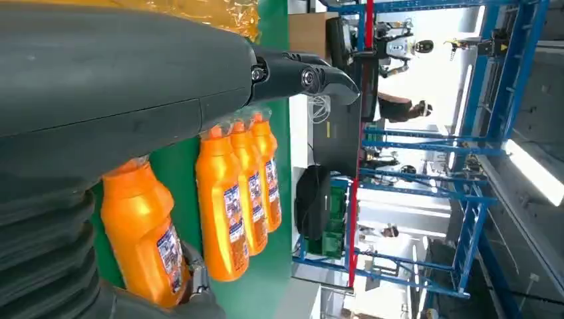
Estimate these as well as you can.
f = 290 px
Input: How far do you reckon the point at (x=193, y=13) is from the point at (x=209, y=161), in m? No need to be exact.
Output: 0.22 m
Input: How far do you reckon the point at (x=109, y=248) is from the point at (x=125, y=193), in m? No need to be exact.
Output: 0.10 m
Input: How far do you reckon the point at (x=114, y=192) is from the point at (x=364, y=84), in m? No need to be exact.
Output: 1.91 m
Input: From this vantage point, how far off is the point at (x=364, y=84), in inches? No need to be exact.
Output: 77 in
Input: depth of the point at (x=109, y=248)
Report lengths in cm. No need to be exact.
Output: 32 cm
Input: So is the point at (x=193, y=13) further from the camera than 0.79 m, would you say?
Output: nope
